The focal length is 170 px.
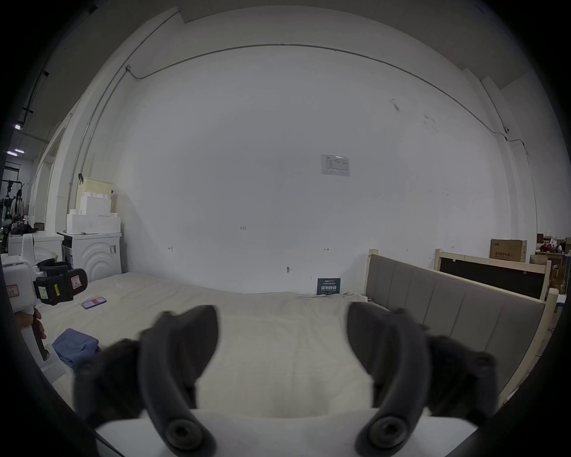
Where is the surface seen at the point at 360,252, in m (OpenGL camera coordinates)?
(0.570, -0.183, -1.212)

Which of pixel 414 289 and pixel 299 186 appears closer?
pixel 414 289

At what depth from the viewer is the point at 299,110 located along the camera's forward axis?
1.212 meters

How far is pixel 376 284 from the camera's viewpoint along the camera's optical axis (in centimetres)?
94.7

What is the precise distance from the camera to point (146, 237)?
119.9 cm

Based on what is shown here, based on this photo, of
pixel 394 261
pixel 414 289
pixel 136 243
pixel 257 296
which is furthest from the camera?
pixel 136 243

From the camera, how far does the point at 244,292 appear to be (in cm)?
119.8

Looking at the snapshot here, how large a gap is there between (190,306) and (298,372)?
0.699m

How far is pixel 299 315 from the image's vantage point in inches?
32.35

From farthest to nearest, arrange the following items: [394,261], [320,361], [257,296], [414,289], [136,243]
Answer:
[136,243]
[257,296]
[394,261]
[414,289]
[320,361]

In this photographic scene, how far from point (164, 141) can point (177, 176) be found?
0.463 m

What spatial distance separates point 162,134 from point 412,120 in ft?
8.484

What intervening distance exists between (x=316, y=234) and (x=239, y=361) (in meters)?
0.943

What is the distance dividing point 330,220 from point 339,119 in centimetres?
89.2

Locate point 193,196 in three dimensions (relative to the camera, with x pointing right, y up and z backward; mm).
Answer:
(-740, 261, -1203)

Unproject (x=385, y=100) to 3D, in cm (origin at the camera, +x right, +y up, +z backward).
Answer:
(103.6, 134.2, -122.3)

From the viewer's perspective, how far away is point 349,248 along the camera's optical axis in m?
1.212

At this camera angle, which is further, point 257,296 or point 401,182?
point 401,182

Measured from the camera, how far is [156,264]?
1196 millimetres

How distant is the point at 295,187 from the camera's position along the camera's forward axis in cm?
121.2

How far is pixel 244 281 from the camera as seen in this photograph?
1199 mm

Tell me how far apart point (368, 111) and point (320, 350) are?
6.008ft

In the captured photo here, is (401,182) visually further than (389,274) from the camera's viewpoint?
Yes
